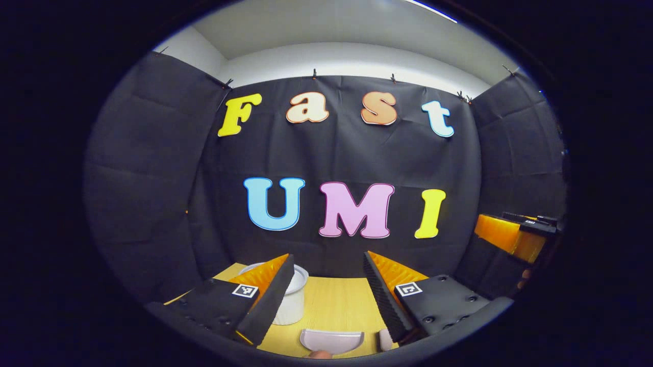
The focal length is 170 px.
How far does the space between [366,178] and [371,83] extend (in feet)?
1.508

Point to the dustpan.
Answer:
[331, 340]

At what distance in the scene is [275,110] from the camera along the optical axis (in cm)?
58.2

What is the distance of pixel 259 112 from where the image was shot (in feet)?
1.931

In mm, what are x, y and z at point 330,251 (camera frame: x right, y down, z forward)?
(19, 291, 594)

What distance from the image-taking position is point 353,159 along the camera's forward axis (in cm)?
56.6

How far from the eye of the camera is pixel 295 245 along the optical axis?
1.993 feet

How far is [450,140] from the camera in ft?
1.693

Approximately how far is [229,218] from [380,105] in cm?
84.2

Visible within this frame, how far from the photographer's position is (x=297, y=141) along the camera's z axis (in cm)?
58.1

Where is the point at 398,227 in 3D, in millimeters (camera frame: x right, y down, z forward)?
(278, 179, 561)

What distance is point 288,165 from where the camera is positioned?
0.591 m

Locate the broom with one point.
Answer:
(384, 338)

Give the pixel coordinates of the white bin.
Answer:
[293, 298]

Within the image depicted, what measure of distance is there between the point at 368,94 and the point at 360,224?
58.2 cm

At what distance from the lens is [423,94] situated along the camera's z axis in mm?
512

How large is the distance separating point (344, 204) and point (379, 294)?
498 mm

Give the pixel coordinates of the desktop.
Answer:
[334,308]
